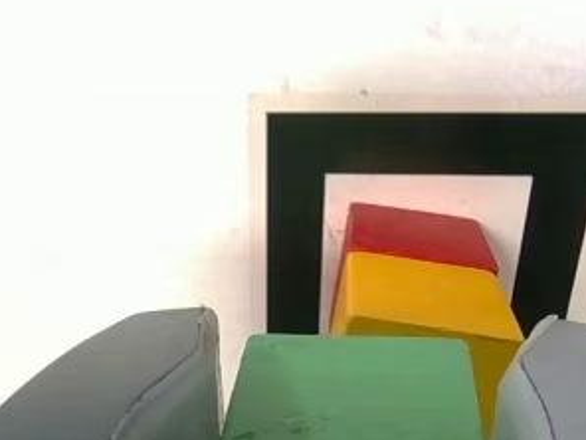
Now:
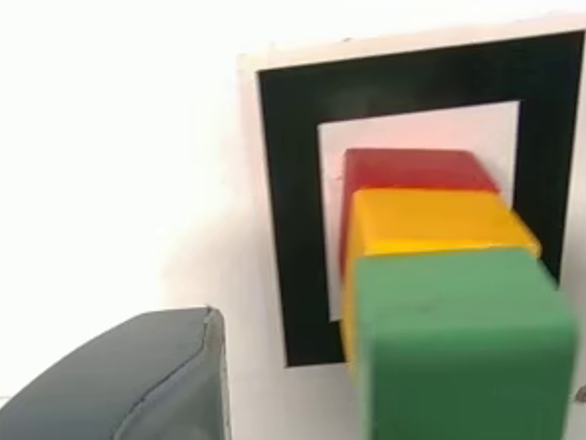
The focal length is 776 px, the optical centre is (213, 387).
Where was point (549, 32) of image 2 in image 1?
[572, 111]
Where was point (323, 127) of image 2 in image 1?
[330, 177]
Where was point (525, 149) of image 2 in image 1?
[534, 226]
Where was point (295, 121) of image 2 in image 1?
[301, 168]
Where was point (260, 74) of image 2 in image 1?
[270, 116]
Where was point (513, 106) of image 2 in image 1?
[527, 180]
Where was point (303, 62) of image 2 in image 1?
[316, 109]
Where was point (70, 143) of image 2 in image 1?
[69, 162]
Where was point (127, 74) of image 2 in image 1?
[135, 100]
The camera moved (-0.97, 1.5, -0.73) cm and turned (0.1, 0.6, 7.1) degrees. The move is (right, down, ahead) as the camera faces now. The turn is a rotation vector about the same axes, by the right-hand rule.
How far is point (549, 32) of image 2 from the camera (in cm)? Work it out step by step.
Match in image 1: (572, 111)
Lens distortion: small
Without the rotation = (572, 111) rotated by (-0.1, -0.6, -7.1) degrees = (525, 72)
Disparity in y = 72 − 32 = 40 px
Pixels from centre = 72 − 387 = -315 px
Depth = (focal length × move down − pixels from centre × move ahead) ÷ disparity = (776 × 1.5 − (-315) × (-0.73)) ÷ 40 = (1164 − 229.95) ÷ 40 = 934.05 ÷ 40 = 23.4 cm
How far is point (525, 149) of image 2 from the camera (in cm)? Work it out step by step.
Match in image 1: (534, 226)
Lens distortion: small
Without the rotation = (534, 226) rotated by (-0.1, -0.6, -7.1) degrees = (502, 190)
Disparity in y = 190 − 149 = 41 px
Pixels from centre = 190 − 387 = -197 px
Depth = (focal length × move down − pixels from centre × move ahead) ÷ disparity = (776 × 1.5 − (-197) × (-0.73)) ÷ 41 = (1164 − 143.81) ÷ 41 = 1020.19 ÷ 41 = 24.9 cm
